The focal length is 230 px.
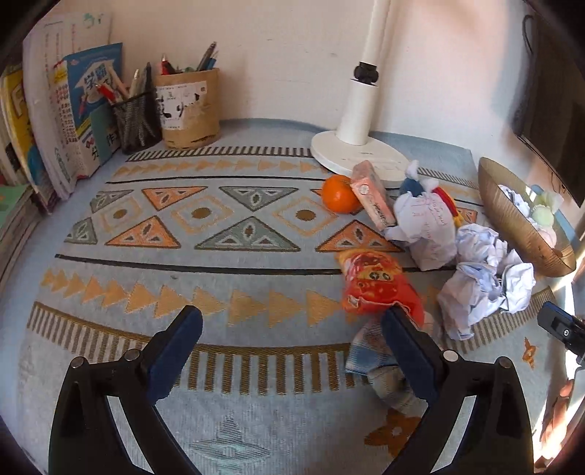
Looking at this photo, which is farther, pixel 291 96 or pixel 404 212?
pixel 291 96

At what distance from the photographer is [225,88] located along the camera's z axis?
30.0 cm

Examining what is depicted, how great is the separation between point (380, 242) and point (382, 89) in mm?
301

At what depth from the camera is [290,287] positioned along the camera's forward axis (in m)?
0.16

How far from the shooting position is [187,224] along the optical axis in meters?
0.19

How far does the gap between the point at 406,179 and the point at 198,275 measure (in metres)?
0.21

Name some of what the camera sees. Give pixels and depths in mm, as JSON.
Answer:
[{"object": "pink carton", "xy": [372, 199], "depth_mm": 185}, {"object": "orange snack bag", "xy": [376, 283], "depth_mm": 112}, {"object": "plaid cloth", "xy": [369, 350], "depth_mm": 118}, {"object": "patterned mat", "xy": [219, 227], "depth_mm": 191}]

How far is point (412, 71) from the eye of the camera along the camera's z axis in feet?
0.88

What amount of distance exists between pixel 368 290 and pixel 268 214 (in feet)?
0.42

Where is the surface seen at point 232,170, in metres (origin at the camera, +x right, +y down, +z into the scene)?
(-0.069, -0.089, 0.255)

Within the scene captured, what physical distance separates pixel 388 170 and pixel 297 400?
0.902ft

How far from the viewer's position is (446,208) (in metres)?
0.15

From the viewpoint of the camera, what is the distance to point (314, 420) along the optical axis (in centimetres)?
9.9

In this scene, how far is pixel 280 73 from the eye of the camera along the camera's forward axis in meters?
0.29

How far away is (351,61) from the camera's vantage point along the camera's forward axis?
26.8 cm

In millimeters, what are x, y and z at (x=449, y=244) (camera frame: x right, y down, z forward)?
(133, 1, 154)

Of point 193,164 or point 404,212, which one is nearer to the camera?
point 404,212

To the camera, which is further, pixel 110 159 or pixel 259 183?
pixel 110 159
